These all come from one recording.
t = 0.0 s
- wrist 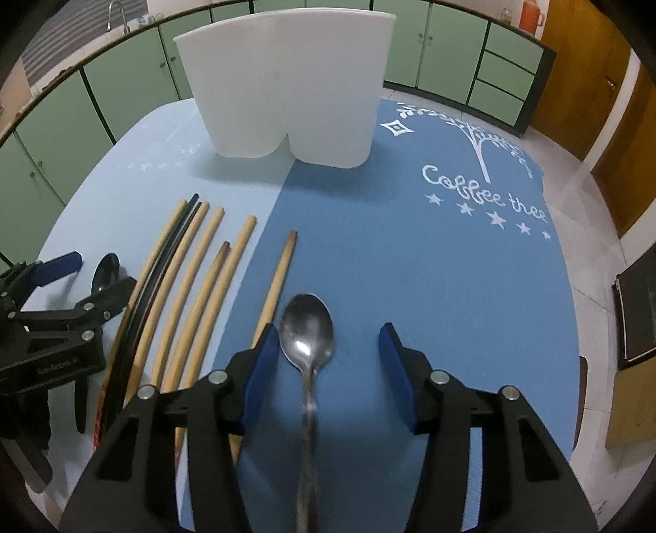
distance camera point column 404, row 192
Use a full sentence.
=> The range from the camera to point column 404, row 192 is 17.5 centimeters.
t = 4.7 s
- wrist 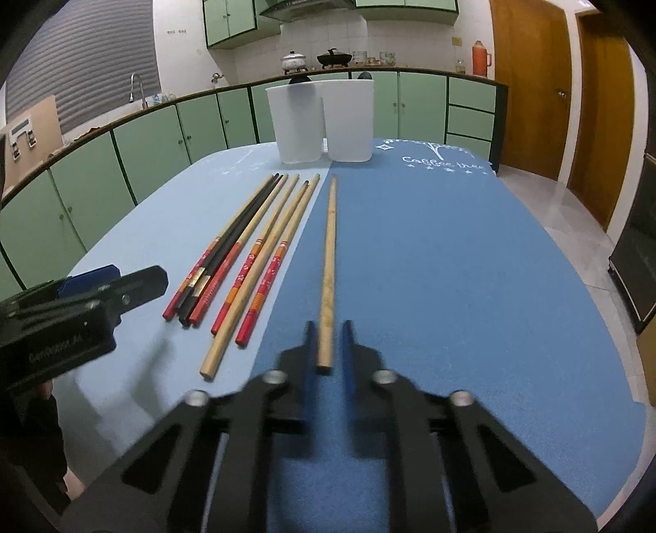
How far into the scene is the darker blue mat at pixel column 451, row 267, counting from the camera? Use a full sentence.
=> The estimated depth of the darker blue mat at pixel column 451, row 267 from the camera is 16.2 centimeters.
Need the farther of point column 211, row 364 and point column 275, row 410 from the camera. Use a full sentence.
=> Of point column 211, row 364 and point column 275, row 410, the one farther from the camera is point column 211, row 364.
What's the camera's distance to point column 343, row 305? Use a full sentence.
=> Point column 343, row 305 has a depth from the camera of 14.5 centimeters.
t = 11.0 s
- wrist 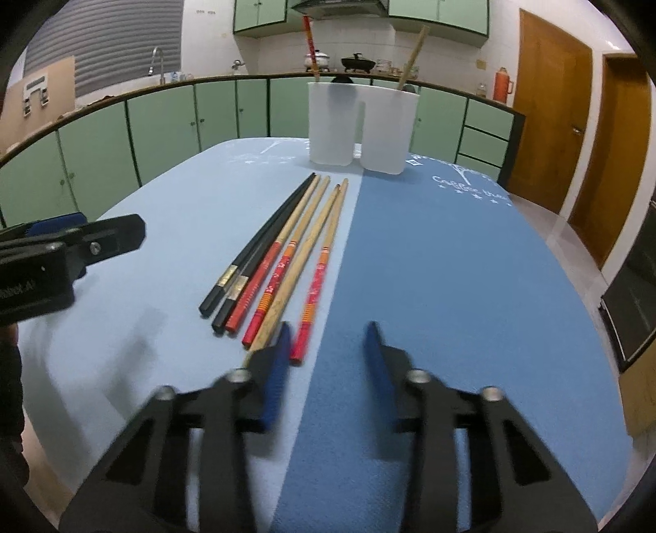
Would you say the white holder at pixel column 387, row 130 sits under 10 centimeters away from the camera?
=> No.
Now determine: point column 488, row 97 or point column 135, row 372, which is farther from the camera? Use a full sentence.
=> Between point column 488, row 97 and point column 135, row 372, the more distant from the lens is point column 488, row 97.
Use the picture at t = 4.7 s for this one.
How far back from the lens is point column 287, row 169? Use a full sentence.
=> From the lens, point column 287, row 169 is about 33.7 centimeters away.
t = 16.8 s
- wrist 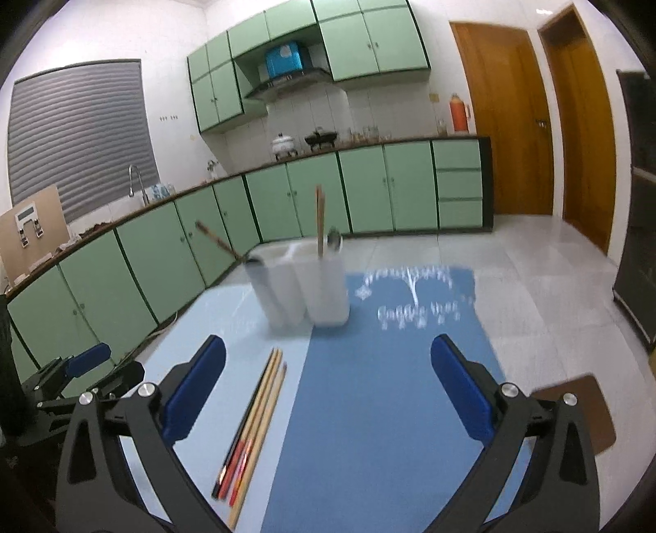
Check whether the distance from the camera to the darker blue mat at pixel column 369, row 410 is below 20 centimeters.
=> No.
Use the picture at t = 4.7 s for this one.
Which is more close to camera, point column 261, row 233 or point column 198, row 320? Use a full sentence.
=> Of the two, point column 261, row 233 and point column 198, row 320, the one nearest the camera is point column 198, row 320.
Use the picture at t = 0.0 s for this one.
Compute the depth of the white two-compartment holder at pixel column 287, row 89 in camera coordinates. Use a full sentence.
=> The range from the camera to the white two-compartment holder at pixel column 287, row 89 is 13.6 centimeters.
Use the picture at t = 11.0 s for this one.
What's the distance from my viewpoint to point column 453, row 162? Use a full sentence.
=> Along the camera's viewing axis, point column 453, row 162 is 165.4 centimeters out.
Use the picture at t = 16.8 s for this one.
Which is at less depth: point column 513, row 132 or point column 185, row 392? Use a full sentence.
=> Between point column 513, row 132 and point column 185, row 392, the one closer to the camera is point column 185, row 392.
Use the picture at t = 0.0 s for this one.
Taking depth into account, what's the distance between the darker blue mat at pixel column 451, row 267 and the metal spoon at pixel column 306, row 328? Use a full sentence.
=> The vector from the darker blue mat at pixel column 451, row 267 to the metal spoon at pixel column 306, row 328 has a length of 9.7 centimeters.
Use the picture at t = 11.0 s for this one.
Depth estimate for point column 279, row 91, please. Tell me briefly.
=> Point column 279, row 91 is at a depth of 180.0 centimeters.
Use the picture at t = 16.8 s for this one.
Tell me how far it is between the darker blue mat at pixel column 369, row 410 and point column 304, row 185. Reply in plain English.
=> Straight-line distance, the darker blue mat at pixel column 369, row 410 to point column 304, row 185: 202.6 centimeters.
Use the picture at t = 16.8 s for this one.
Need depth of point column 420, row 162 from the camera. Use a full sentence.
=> Looking through the camera, point column 420, row 162 is about 166.9 centimeters away.
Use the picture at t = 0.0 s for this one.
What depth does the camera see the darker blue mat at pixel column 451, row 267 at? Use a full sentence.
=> The darker blue mat at pixel column 451, row 267 appears at a camera distance of 14.6 centimeters.
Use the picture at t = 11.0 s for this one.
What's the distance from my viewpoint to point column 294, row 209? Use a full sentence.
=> Relative to the camera, point column 294, row 209 sits at a depth of 23.0 centimeters.
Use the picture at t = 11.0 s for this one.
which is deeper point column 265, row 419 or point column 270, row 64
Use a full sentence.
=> Ranking point column 265, row 419 and point column 270, row 64 by depth, the farther comes out as point column 270, row 64.
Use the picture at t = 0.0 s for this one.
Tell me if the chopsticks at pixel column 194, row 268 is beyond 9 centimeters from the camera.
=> Yes.
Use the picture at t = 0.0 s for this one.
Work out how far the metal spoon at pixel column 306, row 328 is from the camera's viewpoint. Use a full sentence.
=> The metal spoon at pixel column 306, row 328 lies at roughly 12.1 centimeters from the camera.
